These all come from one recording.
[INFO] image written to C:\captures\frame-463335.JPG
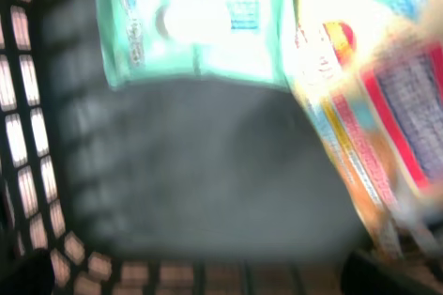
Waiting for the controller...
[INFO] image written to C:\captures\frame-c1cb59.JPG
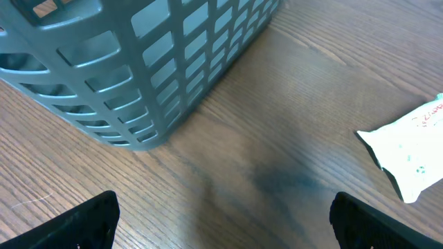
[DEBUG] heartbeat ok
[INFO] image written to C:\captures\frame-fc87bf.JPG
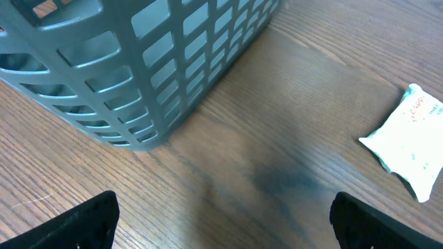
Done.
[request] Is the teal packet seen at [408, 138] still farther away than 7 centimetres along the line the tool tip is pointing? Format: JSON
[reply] {"estimate": true}
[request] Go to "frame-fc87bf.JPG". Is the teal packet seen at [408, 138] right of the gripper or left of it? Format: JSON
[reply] {"estimate": "right"}
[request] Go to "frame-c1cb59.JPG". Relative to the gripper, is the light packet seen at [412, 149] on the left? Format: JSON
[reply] {"estimate": false}
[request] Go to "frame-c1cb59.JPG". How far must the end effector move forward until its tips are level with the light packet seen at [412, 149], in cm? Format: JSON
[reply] {"estimate_cm": 13.1}
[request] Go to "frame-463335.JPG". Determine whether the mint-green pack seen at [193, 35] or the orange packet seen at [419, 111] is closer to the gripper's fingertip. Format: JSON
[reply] {"estimate": "mint-green pack"}
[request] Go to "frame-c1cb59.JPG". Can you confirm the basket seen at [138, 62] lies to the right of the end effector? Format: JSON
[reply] {"estimate": false}
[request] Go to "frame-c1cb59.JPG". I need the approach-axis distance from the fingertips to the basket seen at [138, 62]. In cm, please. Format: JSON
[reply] {"estimate_cm": 5.6}
